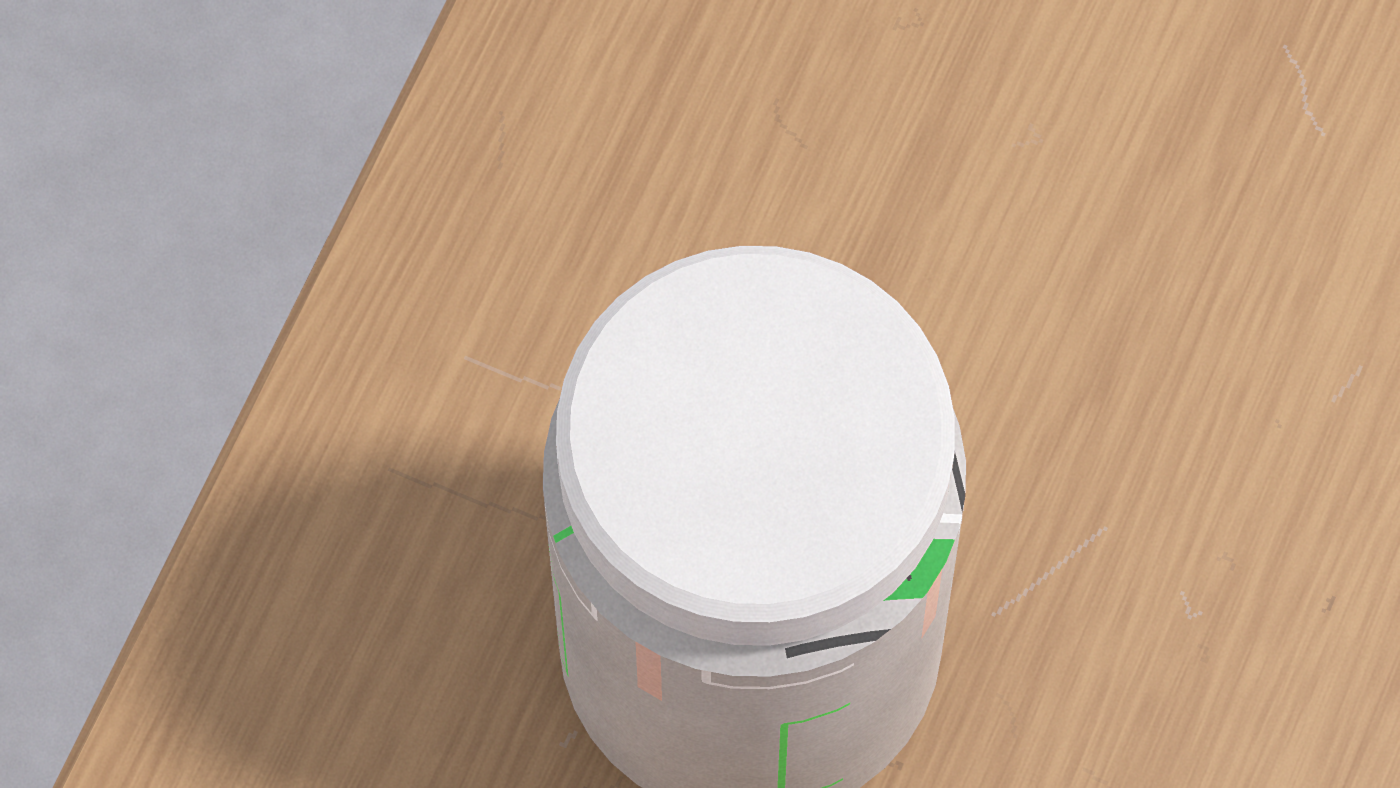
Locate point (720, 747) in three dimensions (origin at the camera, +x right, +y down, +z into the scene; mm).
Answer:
(3, 52, 729)

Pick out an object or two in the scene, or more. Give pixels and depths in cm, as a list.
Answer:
- jar (753,523): 68.0 cm

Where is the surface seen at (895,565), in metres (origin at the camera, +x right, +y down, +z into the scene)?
(0.027, 0.024, 0.679)

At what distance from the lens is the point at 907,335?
0.689 metres

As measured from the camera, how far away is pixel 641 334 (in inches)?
27.13

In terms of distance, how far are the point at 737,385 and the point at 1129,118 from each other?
0.149 metres

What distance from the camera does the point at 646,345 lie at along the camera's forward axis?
689mm

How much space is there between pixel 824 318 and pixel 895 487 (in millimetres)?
27

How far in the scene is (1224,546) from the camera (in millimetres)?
788

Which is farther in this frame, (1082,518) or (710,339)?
(1082,518)

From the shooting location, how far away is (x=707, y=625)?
68.1 centimetres

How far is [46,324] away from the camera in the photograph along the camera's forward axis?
5.462 ft

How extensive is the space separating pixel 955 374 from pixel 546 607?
0.251ft

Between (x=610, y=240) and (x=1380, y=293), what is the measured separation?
126 mm

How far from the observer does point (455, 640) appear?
783mm

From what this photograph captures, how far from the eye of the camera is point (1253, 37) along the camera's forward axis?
2.684ft

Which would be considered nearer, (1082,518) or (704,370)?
(704,370)
